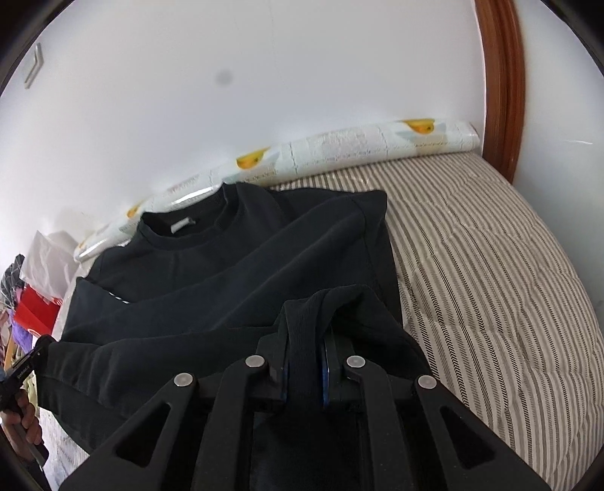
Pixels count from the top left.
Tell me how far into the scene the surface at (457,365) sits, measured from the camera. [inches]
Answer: 4.7 in.
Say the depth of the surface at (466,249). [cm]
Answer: 17.1 cm.
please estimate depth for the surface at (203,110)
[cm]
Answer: 25.8 cm.
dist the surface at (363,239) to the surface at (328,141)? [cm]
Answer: 16.7 cm.
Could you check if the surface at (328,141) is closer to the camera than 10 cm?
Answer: No.
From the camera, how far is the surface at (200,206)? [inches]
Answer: 11.5 in.
